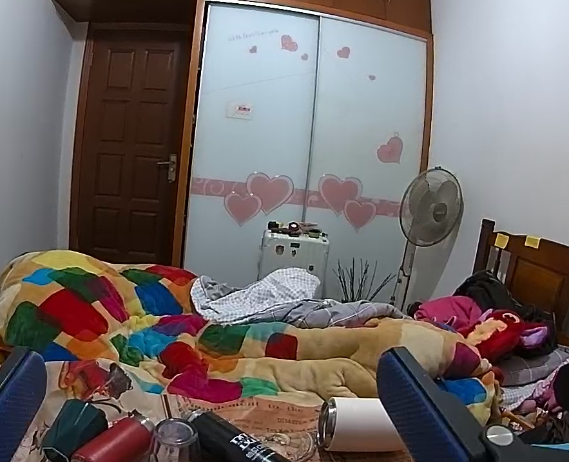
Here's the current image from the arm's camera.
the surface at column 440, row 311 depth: 159 cm.
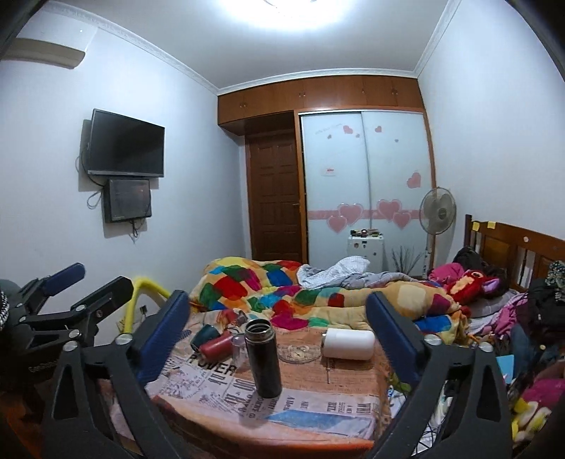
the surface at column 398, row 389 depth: 37 cm.
